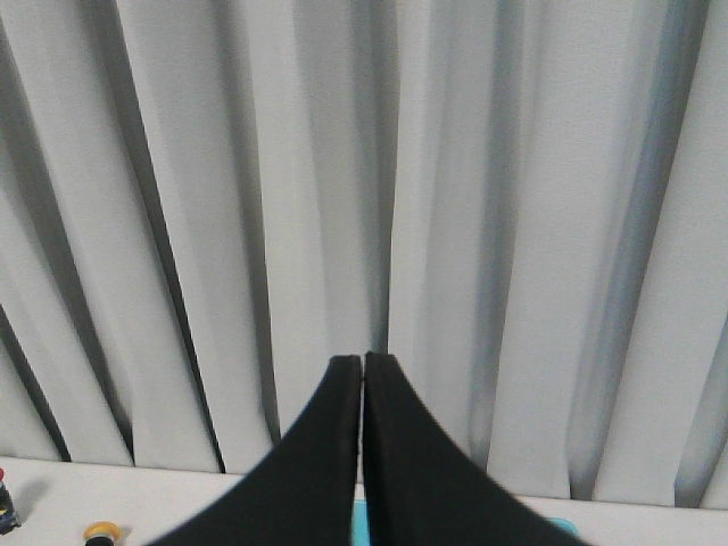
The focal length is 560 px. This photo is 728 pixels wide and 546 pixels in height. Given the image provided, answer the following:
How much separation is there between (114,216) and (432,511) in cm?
54.3

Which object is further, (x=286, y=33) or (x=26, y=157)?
(x=26, y=157)

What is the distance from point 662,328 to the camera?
521 mm

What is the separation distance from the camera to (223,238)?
0.545 metres

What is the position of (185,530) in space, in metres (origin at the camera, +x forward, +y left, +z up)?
(0.058, 0.018, -0.028)

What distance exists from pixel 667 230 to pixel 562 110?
0.146 m

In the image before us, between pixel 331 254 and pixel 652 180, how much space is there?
292 millimetres

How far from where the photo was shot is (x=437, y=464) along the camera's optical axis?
2.93 inches

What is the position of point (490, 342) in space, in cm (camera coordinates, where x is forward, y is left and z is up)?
(59.5, -13.9, -8.8)

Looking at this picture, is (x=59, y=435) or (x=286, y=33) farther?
(x=59, y=435)

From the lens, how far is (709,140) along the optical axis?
43.7 centimetres

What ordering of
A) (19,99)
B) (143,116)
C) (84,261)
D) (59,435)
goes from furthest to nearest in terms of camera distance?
(59,435), (84,261), (19,99), (143,116)

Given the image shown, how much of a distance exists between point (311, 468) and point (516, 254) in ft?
1.519

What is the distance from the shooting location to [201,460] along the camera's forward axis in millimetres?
719

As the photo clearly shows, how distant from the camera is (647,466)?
0.611 metres

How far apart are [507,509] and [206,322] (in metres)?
0.548

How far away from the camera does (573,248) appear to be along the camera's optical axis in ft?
1.605

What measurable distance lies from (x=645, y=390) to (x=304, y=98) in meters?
0.431

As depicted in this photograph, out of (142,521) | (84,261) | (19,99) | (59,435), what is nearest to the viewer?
(19,99)

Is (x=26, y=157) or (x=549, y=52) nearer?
(x=549, y=52)

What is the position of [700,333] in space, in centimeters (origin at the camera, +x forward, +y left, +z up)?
(51.4, -30.9, -6.7)

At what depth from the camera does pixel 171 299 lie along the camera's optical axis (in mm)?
614

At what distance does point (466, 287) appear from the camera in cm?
55.0
